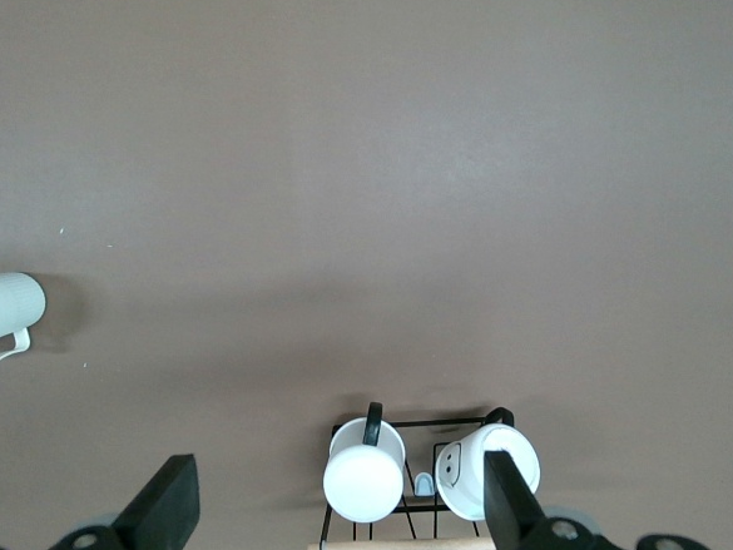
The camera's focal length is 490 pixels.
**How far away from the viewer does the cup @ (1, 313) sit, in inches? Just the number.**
22.6

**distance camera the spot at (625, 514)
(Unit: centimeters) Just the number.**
65.6

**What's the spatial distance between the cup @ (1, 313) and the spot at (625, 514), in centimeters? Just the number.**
84.6

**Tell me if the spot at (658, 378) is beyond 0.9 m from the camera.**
no

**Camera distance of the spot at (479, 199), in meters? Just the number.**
0.616

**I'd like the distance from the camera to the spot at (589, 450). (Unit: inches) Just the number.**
25.5

